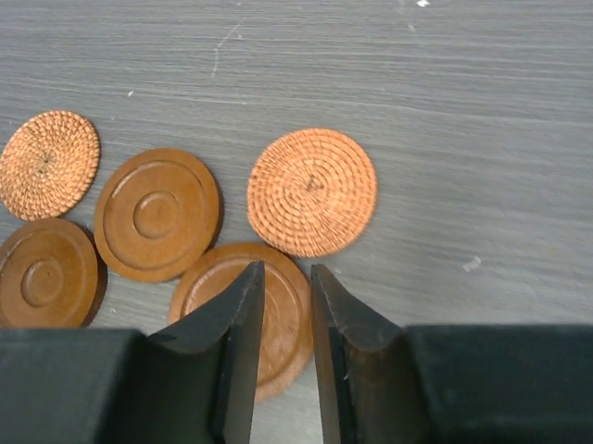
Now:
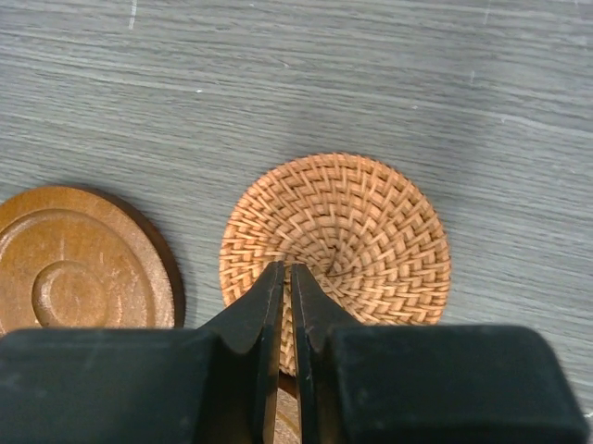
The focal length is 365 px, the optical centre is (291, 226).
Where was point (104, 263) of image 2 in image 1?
[180, 189]
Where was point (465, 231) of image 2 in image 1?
[384, 164]
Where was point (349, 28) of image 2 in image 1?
[321, 72]
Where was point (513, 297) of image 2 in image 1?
[414, 198]
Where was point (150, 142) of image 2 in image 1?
[215, 129]
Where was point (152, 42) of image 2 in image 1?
[222, 82]
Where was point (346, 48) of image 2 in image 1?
[319, 81]
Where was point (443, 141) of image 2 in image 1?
[369, 120]
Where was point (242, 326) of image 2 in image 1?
on the gripper
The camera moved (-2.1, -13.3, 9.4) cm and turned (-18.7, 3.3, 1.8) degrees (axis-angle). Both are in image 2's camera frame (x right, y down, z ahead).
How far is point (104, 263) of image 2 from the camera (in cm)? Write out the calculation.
Match in image 1: (180, 189)
Lens distortion: small
With the camera's turn undone = (180, 189) rotated by (18.7, -3.3, -1.8) degrees = (142, 62)
Parallax in y = 62 - 263 = -201 px
Pixels from centre = 62 - 226 = -164 px
Depth = (focal length × move down - pixels from centre × move ahead) / parallax = (365 × (-13.3) - (-164) × 9.4) / (-201) = (-4854.5 - (-1541.6)) / (-201) = -3312.9 / (-201) = 16.5 cm
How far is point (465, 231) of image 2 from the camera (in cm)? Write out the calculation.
Match in image 1: (384, 164)
Lens distortion: small
With the camera's turn undone = (384, 164) rotated by (18.7, -3.3, -1.8) degrees = (367, 28)
Parallax in y = 28 - 231 = -203 px
Pixels from centre = 28 - 226 = -198 px
Depth = (focal length × move down - pixels from centre × move ahead) / parallax = (365 × (-13.3) - (-198) × 9.4) / (-203) = (-4854.5 - (-1861.2)) / (-203) = -2993.3 / (-203) = 14.7 cm
